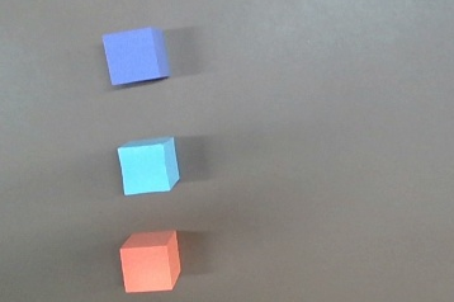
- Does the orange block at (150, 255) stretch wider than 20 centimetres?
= no
